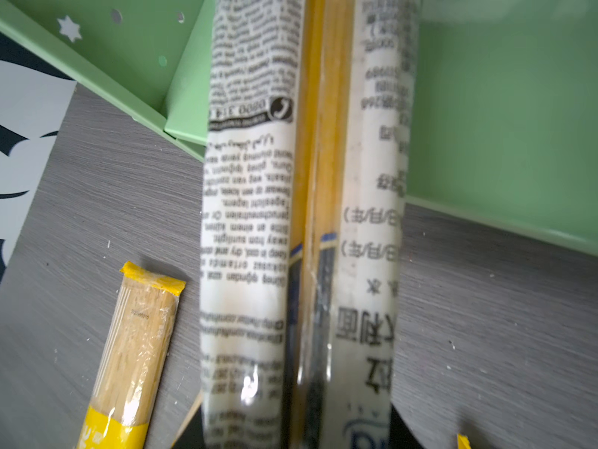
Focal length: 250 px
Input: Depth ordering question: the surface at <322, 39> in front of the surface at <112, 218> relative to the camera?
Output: Yes.
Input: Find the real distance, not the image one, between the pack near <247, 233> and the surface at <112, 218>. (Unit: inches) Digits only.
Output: 15.4
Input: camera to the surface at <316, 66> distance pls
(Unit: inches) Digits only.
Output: 2.9
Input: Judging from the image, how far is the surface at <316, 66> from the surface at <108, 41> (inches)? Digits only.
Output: 5.2
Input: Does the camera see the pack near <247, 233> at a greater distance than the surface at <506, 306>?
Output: No.
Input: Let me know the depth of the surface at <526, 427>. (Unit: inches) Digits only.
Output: 6.6
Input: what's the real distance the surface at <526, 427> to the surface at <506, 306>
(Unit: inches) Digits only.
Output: 2.9
